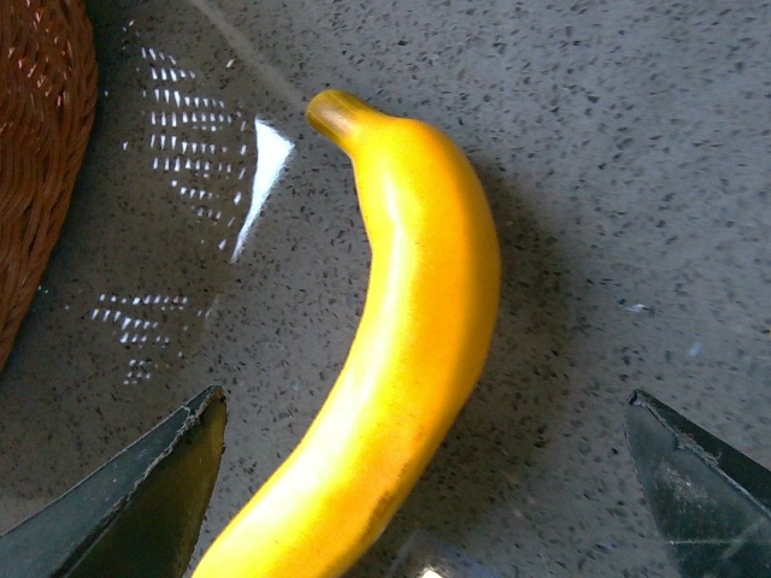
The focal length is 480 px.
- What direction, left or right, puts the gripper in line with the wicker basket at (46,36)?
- left
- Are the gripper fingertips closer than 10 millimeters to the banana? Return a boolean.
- false
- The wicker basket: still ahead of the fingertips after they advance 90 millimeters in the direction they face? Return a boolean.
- true
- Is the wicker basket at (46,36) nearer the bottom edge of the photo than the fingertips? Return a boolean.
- false
